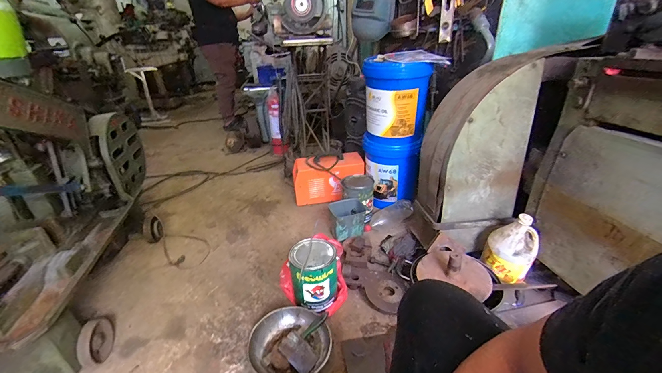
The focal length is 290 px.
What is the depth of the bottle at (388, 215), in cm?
144.6
